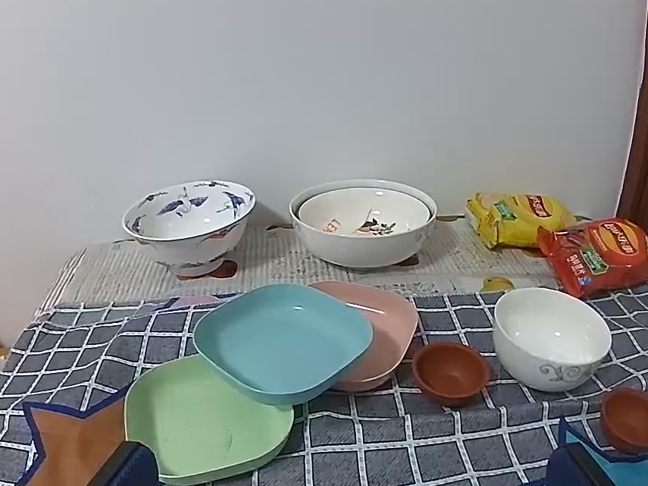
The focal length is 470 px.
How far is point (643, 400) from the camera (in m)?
0.380
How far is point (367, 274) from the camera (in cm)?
59.2
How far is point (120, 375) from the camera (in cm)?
41.9
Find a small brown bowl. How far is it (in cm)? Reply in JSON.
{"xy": [449, 370], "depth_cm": 44.2}
